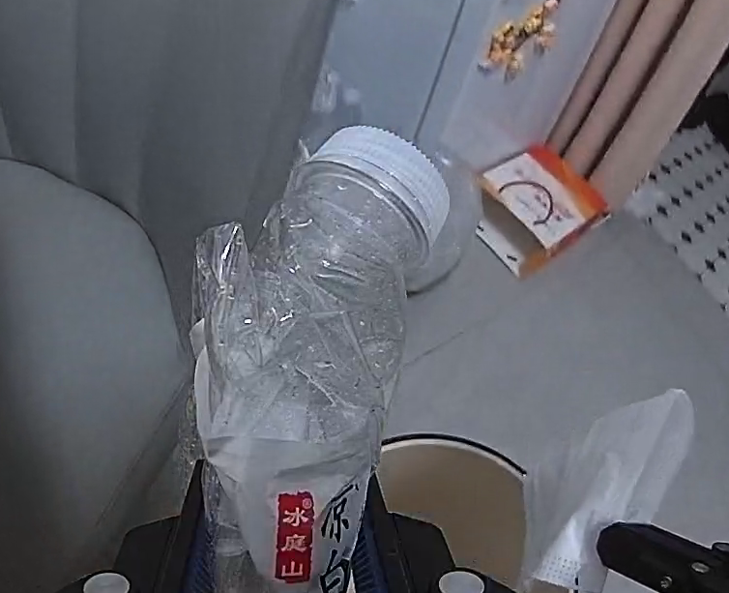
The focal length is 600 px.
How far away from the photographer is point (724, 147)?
1847 mm

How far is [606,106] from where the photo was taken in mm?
1144

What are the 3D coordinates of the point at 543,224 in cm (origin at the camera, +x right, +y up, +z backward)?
(35.1, 14.0, -111.8)

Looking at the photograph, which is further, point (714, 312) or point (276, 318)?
point (714, 312)

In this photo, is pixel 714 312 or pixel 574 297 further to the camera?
pixel 714 312

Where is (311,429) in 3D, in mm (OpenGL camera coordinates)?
(-8, -21, -91)

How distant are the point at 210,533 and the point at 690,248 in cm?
160.4

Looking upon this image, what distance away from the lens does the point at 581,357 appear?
1.097 metres

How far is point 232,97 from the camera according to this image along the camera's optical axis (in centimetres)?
31.6

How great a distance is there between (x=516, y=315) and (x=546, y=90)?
448 mm

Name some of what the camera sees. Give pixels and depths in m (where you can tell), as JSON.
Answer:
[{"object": "crushed clear plastic bottle", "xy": [318, 326]}, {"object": "cream trash bin", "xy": [459, 481], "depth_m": 0.495}]

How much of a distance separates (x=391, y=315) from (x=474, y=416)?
0.900 meters

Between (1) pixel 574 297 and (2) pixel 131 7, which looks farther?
(1) pixel 574 297

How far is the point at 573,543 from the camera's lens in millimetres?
218

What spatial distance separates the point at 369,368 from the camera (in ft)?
0.321

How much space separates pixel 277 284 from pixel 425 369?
0.911 meters

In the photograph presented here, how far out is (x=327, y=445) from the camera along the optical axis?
91 mm

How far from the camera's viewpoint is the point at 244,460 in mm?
89
